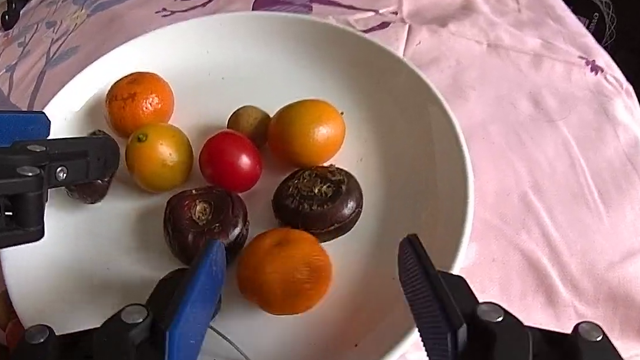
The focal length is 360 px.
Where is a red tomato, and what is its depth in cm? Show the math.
Location: (229, 161)
Edges: (201, 149), (260, 172)
Size in pixels = √((260 − 201)² + (172 − 149)²) = 63 px
Actual size ≈ 3.1 cm
Depth = focal length × actual size ÷ size in pixels = 360 × 3.1 ÷ 63 = 17.7 cm
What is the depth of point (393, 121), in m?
0.204
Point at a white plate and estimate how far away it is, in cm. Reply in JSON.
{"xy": [101, 256], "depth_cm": 15.9}
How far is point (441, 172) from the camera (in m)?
0.169
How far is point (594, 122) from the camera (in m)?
0.222
